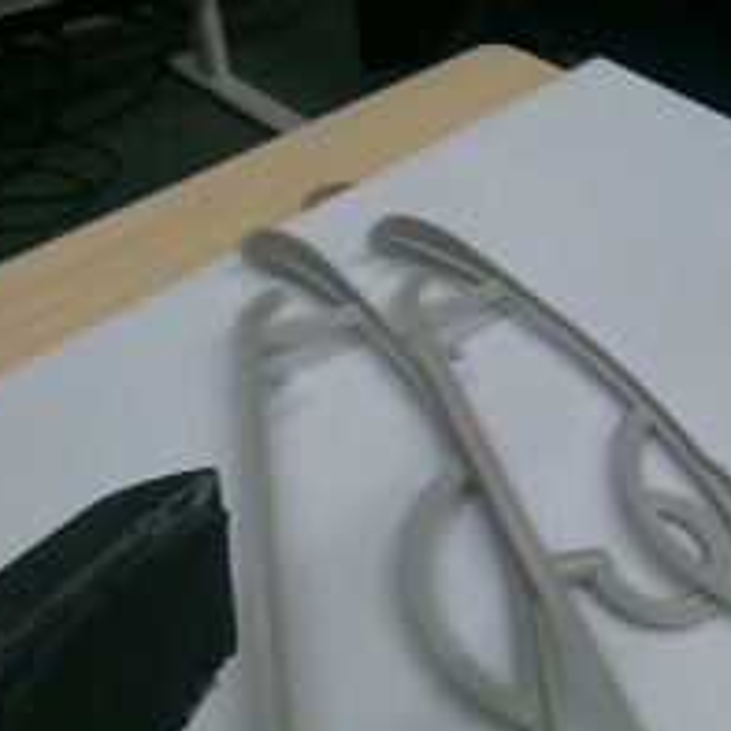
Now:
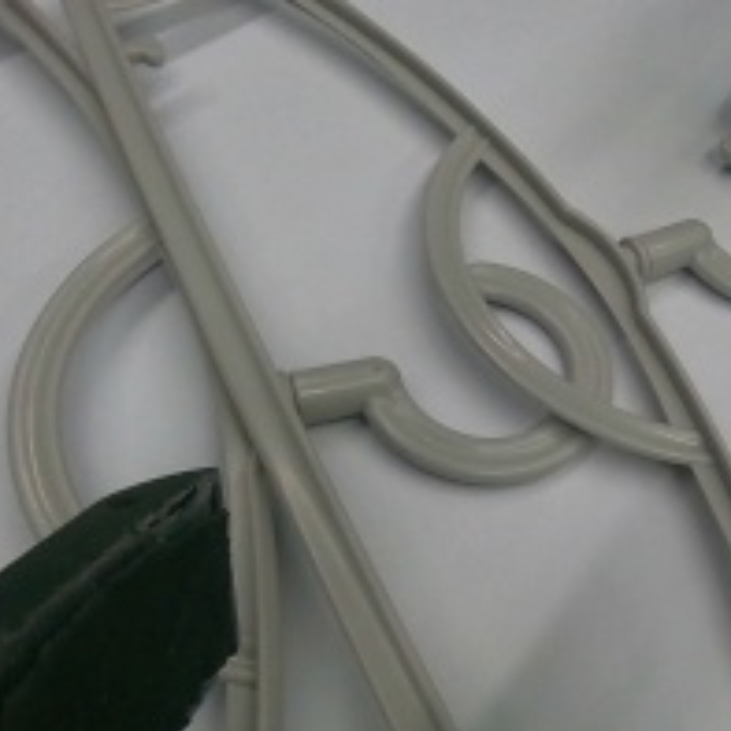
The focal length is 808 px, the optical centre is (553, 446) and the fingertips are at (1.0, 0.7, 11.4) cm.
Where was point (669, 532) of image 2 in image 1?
out of view
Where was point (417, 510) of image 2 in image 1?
[623, 640]
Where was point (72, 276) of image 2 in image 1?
[424, 490]
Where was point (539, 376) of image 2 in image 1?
[691, 562]
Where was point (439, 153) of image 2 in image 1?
[625, 418]
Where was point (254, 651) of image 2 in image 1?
[546, 717]
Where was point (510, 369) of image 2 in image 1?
[673, 556]
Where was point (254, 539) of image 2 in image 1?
[540, 651]
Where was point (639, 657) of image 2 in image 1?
out of view
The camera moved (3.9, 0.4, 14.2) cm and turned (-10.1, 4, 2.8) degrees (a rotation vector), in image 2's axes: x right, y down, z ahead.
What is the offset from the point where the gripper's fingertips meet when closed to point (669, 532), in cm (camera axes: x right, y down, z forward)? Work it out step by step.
Match in image 1: out of view, so can't triangulate
Depth by eye ≈ 19.3 cm
Right of the camera = (x - centre x) · depth / focal length = (669 - 553) · 19.3 / 808 = 2.8 cm
Down from the camera = (y - centre y) · depth / focal length = (532 - 446) · 19.3 / 808 = 2.1 cm
Offset = (right, down, depth) - fingertips = (2.8, 2.1, 19.3) - (1.0, 0.7, 11.4) = (1.8, 1.4, 7.9) cm
Between the fingers? no
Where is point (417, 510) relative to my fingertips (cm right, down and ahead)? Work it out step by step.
Match in image 1: (623, 640)
Lens distortion: small
With the camera's turn undone = (623, 640) rotated by (10.1, -4, -2.8) degrees = (571, 491)
Shift in x = 571 - 417 = 154 px
Pixels from centre = 571 - 553 = 18 px
Depth = (focal length · move right - pixels from centre · move ahead) / shift = (808 · 3.9 - 18 · 14.2) / 154 = (3151.2 - 255.6) / 154 = 2895.6 / 154 = 18.8 cm
Right of the camera = (x - centre x) · depth / focal length = (417 - 553) · 18.8 / 808 = -3.2 cm
Down from the camera = (y - centre y) · depth / focal length = (510 - 446) · 18.8 / 808 = 1.5 cm
Offset = (right, down, depth) - fingertips = (-3.2, 1.5, 18.8) - (1.0, 0.7, 11.4) = (-4.2, 0.8, 7.4) cm
Between the fingers? no
